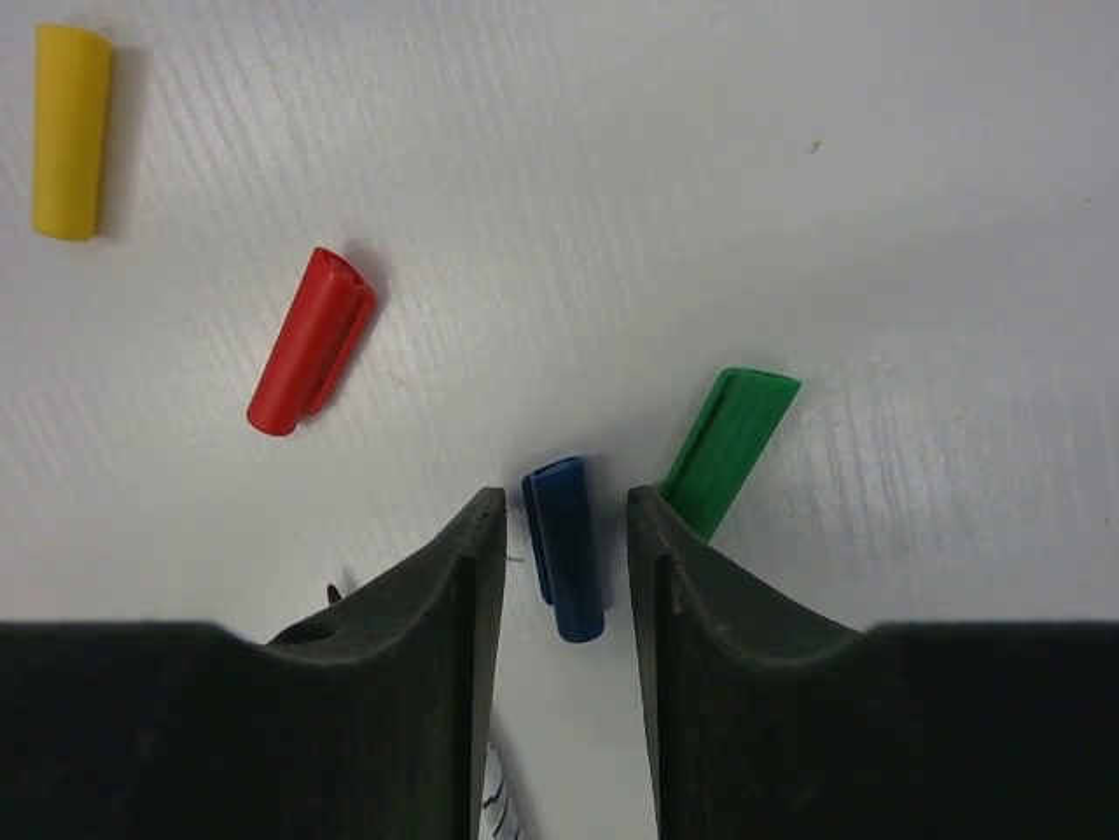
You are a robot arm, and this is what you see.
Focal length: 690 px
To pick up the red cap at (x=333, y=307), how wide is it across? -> For the red cap at (x=333, y=307), the width is 1.4cm.
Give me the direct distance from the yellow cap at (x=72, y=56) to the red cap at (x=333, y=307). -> As the crow flies, the yellow cap at (x=72, y=56) to the red cap at (x=333, y=307) is 6.9cm.
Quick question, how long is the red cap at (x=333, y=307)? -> Along its longest axis, the red cap at (x=333, y=307) measures 4.0cm.
